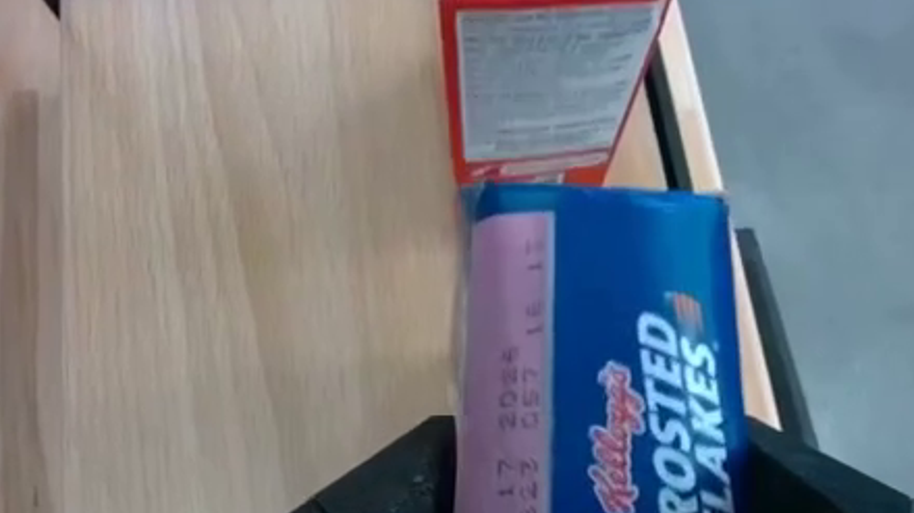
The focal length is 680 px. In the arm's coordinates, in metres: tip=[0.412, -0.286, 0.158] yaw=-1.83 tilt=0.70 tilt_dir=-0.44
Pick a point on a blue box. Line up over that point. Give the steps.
Blue box: pixel (595, 445)
Going straight down, the gripper lands at: (608, 450)
Gap right in the image ≈ -0.007 m
Gap up in the image ≈ -0.004 m
Image right, in the arm's axes = (cos(yaw), sin(yaw)) = (cos(-1.83), sin(-1.83)) = (-0.256, -0.967)
Image up, in the arm's axes = (-sin(yaw), cos(yaw)) = (0.967, -0.256)
Move = gap right × image right + gap up × image up = -0.007 × (-0.256, -0.967) + (-0.004) × (0.967, -0.256) = (-0.002, 0.008) m
Goal = tip + move = (0.412, -0.286) + (-0.002, 0.008) = (0.410, -0.278) m
Distance to move = √((-0.002)² + 0.008²) = 0.008 m
Already lined up (within 0.02 m)? 0.008 < 0.02, so yes
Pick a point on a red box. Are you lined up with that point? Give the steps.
Red box: pixel (549, 61)
Going straight down, the gripper lands at: (608, 450)
Gap right in the image ≈ -0.010 m
Gap up in the image ≈ 0.072 m
Image right, in the arm's axes = (cos(yaw), sin(yaw)) = (cos(-1.83), sin(-1.83)) = (-0.256, -0.967)
Image up, in the arm's axes = (-sin(yaw), cos(yaw)) = (0.967, -0.256)
Move = gap right × image right + gap up × image up = -0.010 × (-0.256, -0.967) + 0.072 × (0.967, -0.256) = (0.072, -0.009) m
Goal = tip + move = (0.412, -0.286) + (0.072, -0.009) = (0.484, -0.295) m
Distance to move = √(0.072² + (-0.009)²) = 0.073 m
Lined up (within 0.02 m)? 0.073 ≥ 0.02, so no
